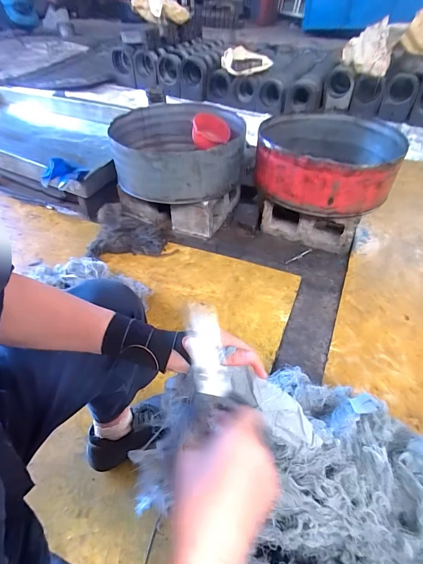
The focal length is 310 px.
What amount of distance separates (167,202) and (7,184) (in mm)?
979

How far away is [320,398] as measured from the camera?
68.7cm

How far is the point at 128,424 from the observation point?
694 mm

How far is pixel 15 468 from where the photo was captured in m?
0.35

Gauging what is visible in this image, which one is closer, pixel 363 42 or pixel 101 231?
pixel 101 231

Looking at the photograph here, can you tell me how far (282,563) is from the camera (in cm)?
46.5

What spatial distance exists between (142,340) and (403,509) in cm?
59.2

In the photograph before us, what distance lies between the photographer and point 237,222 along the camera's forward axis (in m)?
1.40

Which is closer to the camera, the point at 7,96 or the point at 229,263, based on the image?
the point at 229,263

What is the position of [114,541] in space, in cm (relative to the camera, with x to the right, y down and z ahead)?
(-20.3, 54.7, 63.3)

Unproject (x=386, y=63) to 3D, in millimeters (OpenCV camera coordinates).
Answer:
(1162, -1436, 2117)

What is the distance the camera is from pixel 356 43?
2.15 m

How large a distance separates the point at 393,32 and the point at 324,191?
6.286 feet

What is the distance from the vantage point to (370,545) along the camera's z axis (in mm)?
482

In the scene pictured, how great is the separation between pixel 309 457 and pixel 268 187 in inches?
37.92

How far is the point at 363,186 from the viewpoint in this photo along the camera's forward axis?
104.0cm

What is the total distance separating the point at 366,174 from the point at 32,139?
1787 mm

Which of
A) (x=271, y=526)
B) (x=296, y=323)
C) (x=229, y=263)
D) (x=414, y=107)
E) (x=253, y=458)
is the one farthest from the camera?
(x=414, y=107)

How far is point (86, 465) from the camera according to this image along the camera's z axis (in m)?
0.74

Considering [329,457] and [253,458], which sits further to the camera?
[329,457]

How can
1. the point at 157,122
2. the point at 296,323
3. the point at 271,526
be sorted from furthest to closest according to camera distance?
the point at 157,122
the point at 296,323
the point at 271,526

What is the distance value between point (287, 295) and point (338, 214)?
348 millimetres

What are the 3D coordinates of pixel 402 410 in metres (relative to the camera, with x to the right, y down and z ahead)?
(0.520, 0.350, 0.811)
